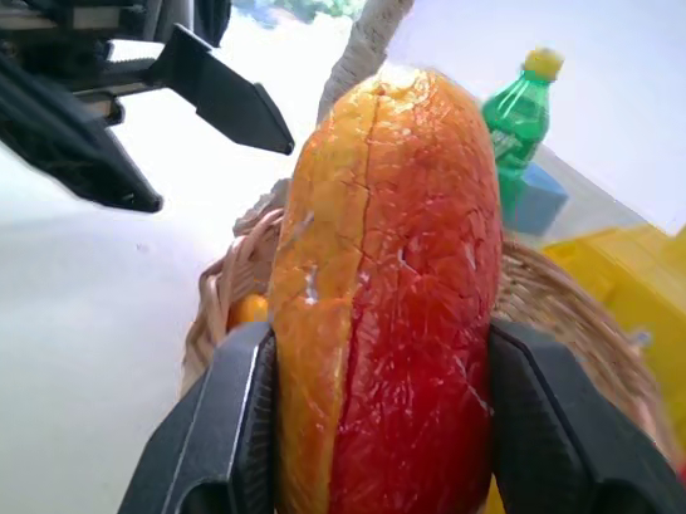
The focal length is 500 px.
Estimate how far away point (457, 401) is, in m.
0.07
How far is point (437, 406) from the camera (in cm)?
7.2
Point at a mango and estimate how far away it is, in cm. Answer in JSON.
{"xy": [385, 316], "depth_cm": 7.4}
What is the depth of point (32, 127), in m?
0.14
